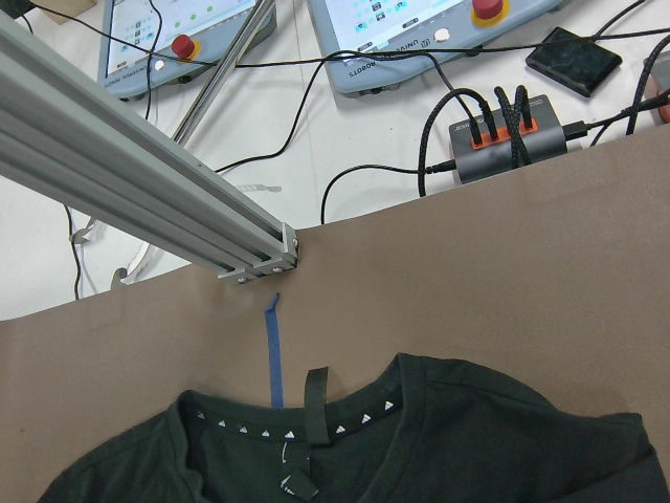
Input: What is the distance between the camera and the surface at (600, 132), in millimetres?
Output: about 419 millimetres
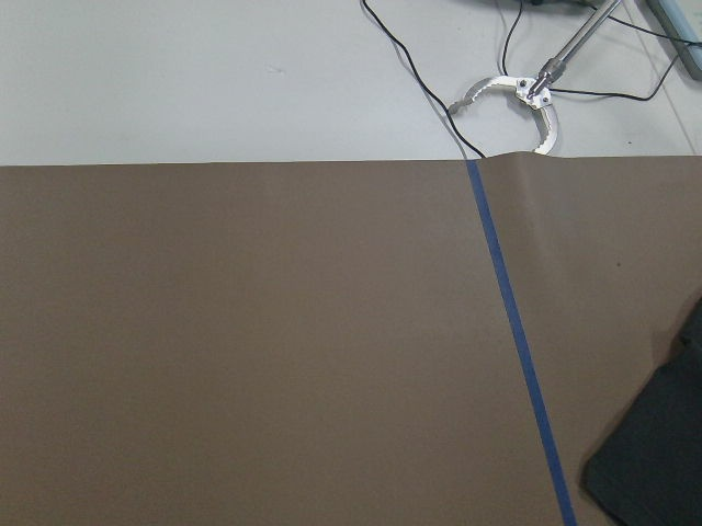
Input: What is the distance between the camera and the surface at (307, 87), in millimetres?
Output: about 608 millimetres
